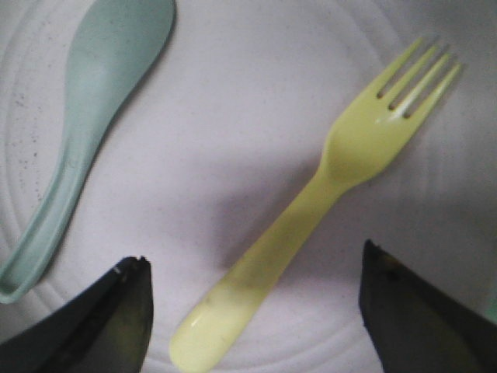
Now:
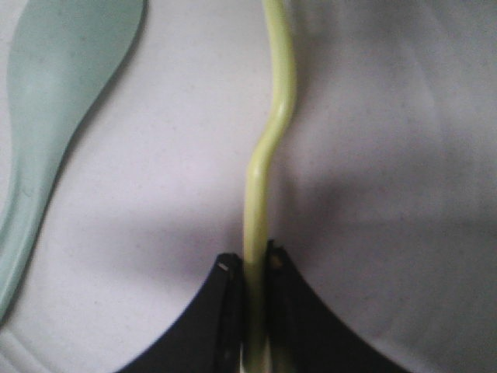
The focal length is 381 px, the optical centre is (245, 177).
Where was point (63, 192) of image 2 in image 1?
[101, 165]
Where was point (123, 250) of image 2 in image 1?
[148, 213]
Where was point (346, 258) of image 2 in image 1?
[327, 218]
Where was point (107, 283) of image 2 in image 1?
[133, 240]
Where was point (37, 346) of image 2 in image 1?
[71, 297]
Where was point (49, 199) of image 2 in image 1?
[89, 170]
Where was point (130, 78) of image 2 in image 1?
[159, 74]
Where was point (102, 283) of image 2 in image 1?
[129, 241]
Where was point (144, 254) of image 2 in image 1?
[165, 216]
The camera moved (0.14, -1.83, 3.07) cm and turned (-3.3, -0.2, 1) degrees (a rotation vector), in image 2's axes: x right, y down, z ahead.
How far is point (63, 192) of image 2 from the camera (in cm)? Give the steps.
Match in image 1: (101, 165)
Lens distortion: small
Without the rotation = (101, 165) rotated by (3.3, 0.2, -1) degrees = (102, 146)
Shift in y = 146 - 192 = -46 px
Pixels from centre = 146 - 177 = -31 px
Depth = (focal length × move down - pixels from centre × move ahead) / shift = (381 × (-1.83) - (-31) × 3.07) / (-46) = (-697.23 - (-95.17)) / (-46) = -602.06 / (-46) = 13.1 cm
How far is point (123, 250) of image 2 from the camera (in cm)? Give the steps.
Match in image 1: (148, 213)
Lens distortion: small
Without the rotation = (148, 213) rotated by (3.3, 0.2, -1) degrees = (150, 193)
Shift in y = 193 - 250 = -57 px
Pixels from centre = 193 - 177 = 16 px
Depth = (focal length × move down - pixels from centre × move ahead) / shift = (381 × (-1.83) - 16 × 3.07) / (-57) = (-697.23 - 49.12) / (-57) = -746.35 / (-57) = 13.1 cm
